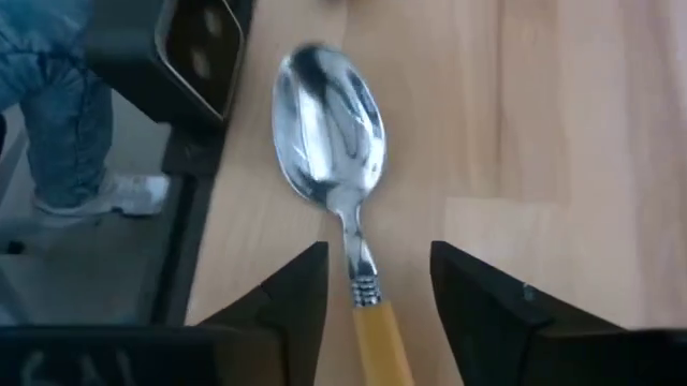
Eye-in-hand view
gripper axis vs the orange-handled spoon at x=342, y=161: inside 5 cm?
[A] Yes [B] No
A
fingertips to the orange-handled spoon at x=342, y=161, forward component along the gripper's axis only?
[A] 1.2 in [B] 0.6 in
A
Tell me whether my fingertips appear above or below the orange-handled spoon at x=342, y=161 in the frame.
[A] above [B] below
B
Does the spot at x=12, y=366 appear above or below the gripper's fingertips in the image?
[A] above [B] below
B
